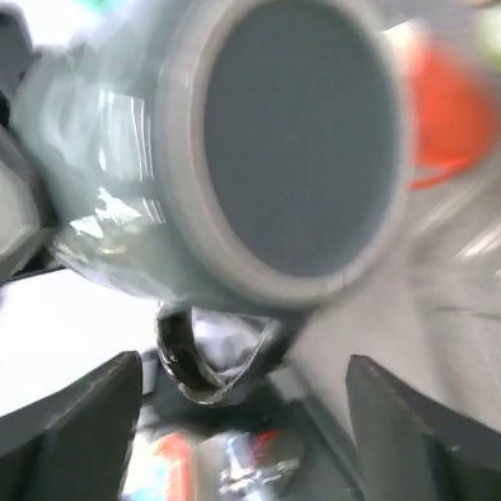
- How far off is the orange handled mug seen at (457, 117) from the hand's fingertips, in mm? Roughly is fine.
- 332 mm in a straight line.
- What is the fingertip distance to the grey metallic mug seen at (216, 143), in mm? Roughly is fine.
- The grey metallic mug seen at (216, 143) is 67 mm away.
